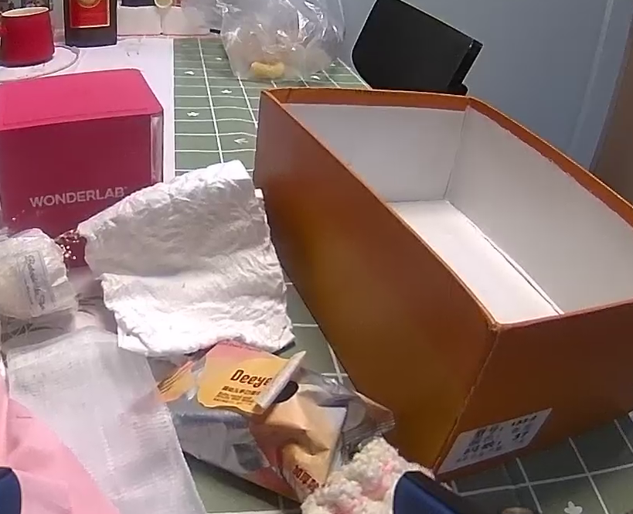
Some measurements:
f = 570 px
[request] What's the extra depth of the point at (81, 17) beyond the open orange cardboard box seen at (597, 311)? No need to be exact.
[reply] 26 inches behind.
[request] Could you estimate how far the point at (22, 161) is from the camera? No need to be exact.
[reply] Depth: 14 inches.
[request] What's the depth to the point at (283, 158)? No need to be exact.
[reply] I'd estimate 17 inches.
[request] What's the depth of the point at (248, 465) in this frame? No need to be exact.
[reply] Estimated at 11 inches.
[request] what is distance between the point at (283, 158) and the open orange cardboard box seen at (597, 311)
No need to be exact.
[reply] roughly 10 inches
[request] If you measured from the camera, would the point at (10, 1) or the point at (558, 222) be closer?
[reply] The point at (558, 222) is nearer.
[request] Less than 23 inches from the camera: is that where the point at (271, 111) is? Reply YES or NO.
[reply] YES
